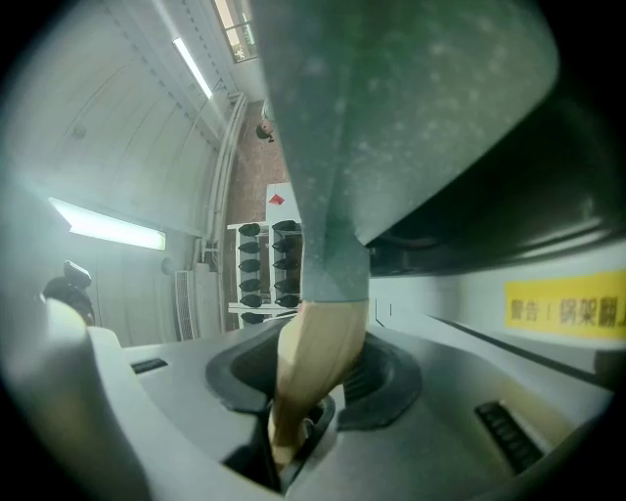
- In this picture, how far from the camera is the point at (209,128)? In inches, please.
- 70 inches
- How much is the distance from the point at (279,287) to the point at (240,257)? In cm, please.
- 56 centimeters
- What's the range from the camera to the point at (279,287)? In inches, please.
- 59 inches
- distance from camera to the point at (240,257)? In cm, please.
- 156 centimeters
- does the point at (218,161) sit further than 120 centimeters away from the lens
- Yes
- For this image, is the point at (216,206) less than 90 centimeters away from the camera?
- No
